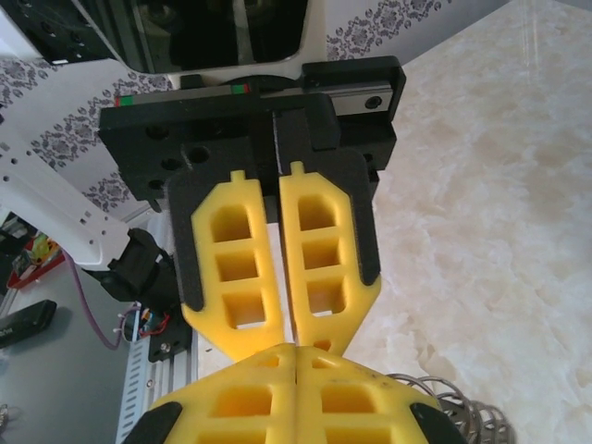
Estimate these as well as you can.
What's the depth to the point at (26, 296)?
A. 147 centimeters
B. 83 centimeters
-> B
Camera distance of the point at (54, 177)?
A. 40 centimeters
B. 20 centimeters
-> A
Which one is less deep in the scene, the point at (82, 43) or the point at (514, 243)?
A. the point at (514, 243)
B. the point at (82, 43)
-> B
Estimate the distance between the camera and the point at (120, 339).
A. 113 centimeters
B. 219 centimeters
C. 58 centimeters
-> C
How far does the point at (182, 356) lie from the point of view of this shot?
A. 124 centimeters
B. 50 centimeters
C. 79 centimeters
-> B
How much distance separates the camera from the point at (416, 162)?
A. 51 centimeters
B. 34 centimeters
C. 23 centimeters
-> A
